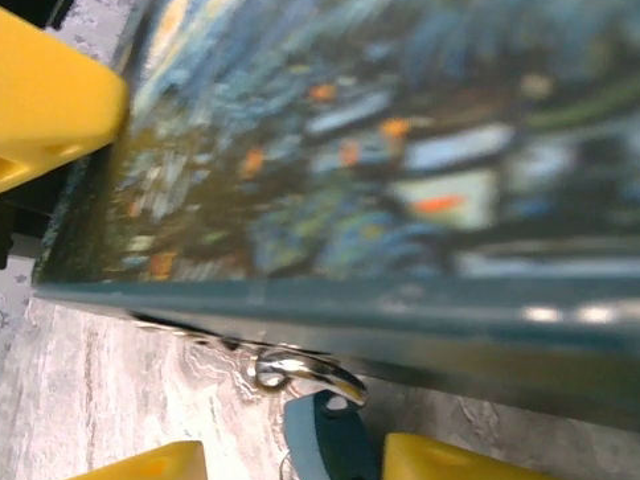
### Looking at this photo, what's the depth of the small blue-teal padlock seen at x=328, y=448? (Unit: inches)
approx. 4.1 in

### Given point x=58, y=325 and point x=98, y=117, return the one closer to the camera.
point x=98, y=117

### Please tell me the depth of point x=619, y=434 as seen from the camera. (Unit: inches)
approx. 3.3 in

### Estimate how far from the lens point x=316, y=475 is. (Unit: inches)
approx. 4.1 in

### Point x=98, y=117 is how far from the small blue-teal padlock seen at x=328, y=448? (Unit: inches)
approx. 3.4 in

### Find the distance between point x=62, y=470 and the camera. (Unit: inches)
approx. 11.4 in

### depth of point x=53, y=257
(Unit: inches)
approx. 4.7 in

### Is point x=12, y=97 out past 3 in from the camera? Yes or no?
yes

